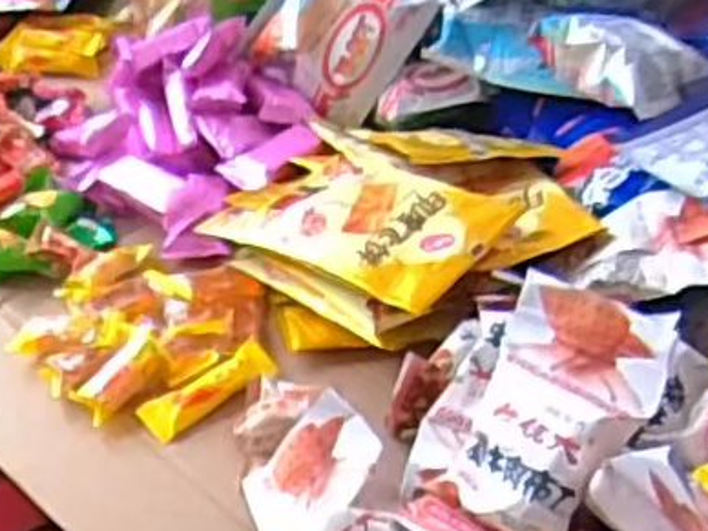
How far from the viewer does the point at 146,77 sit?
0.79 m

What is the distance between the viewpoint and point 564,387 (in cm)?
51.6

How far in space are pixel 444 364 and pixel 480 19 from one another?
0.32 metres

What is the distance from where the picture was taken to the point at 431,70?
0.82m

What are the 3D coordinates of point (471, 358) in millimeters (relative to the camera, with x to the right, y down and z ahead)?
(59, 47, 558)

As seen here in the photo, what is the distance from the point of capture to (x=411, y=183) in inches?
26.67

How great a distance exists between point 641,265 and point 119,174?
345 mm

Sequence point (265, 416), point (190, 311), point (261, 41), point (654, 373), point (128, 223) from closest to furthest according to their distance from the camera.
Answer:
point (654, 373) → point (265, 416) → point (190, 311) → point (128, 223) → point (261, 41)

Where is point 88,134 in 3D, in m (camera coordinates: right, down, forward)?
(-0.189, -0.094, 0.758)

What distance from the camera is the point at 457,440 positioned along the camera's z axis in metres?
0.56

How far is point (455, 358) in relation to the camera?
0.57 metres

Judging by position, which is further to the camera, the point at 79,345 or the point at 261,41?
the point at 261,41

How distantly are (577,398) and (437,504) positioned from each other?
82 mm

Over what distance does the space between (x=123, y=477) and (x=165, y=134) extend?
0.952ft

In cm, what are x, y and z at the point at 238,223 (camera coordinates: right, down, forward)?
(-7.5, -2.7, 69.9)

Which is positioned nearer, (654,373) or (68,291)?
(654,373)

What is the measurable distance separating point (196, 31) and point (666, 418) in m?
0.46

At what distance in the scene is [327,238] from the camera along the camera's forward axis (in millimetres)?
647

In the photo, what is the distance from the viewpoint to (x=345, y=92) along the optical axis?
806 millimetres

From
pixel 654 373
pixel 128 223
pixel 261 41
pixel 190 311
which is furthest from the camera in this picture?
pixel 261 41

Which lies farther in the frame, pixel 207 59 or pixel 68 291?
pixel 207 59

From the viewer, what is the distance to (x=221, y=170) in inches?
29.83
